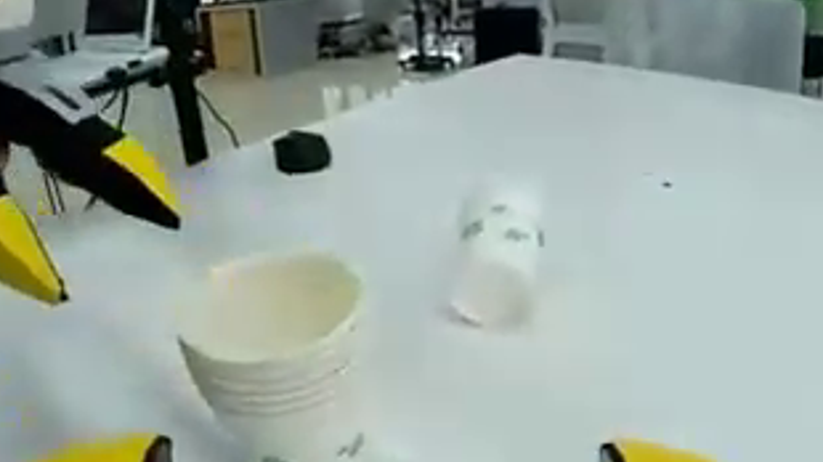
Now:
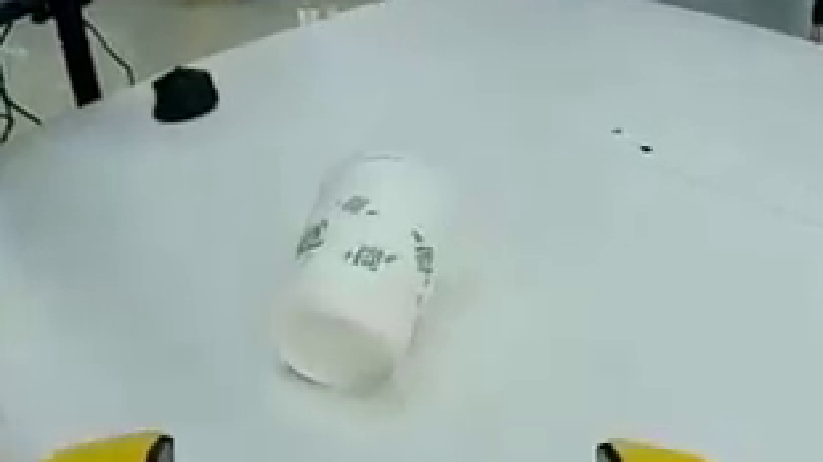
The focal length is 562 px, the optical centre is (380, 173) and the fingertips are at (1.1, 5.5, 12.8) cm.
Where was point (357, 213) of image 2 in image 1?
[501, 212]
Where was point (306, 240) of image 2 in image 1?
[468, 230]
